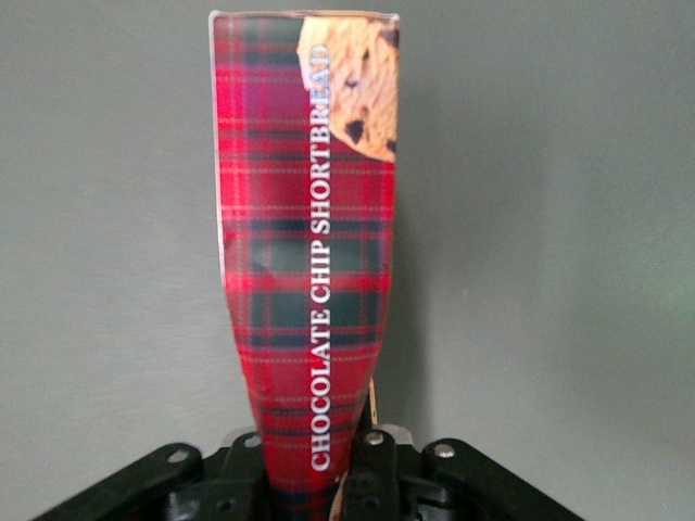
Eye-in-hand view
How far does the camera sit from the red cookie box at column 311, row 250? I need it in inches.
It's 3.4 in away.

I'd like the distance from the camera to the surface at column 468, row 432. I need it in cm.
Approximately 22.6 cm.

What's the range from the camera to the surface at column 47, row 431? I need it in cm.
About 20.4 cm from the camera.

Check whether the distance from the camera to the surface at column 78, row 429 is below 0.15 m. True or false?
false

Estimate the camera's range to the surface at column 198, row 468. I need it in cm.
The camera is 11.0 cm from the surface at column 198, row 468.

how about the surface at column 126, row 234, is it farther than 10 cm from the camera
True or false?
true

